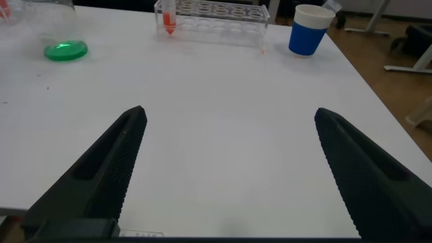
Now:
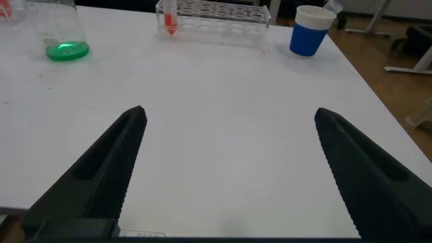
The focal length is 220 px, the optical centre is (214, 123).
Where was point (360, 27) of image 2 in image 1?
[359, 26]
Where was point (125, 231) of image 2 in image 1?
[124, 230]
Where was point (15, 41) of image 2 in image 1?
[13, 41]
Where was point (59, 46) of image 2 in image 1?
[58, 46]
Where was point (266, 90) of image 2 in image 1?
[265, 89]
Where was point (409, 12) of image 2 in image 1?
[408, 11]
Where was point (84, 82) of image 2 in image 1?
[83, 82]
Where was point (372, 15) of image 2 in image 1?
[371, 14]
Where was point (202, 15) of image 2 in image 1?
[200, 15]
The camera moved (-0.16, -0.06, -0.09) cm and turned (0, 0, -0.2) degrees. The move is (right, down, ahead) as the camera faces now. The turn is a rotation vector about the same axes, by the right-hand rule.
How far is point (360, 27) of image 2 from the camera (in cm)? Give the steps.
In image 1: (359, 26)
Lens distortion: small
Without the rotation = (359, 26) rotated by (0, 0, 0.2) degrees = (359, 27)
Parallax in x = 359 - 360 = -1 px, too small to triangulate
Estimated depth ≈ 281.6 cm
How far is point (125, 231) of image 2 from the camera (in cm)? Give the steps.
In image 1: (124, 230)
Lens distortion: small
Without the rotation = (124, 230) rotated by (0, 0, 0.2) degrees = (124, 230)
Parallax in x = 124 - 125 = -1 px, too small to triangulate
Estimated depth ≈ 20.4 cm
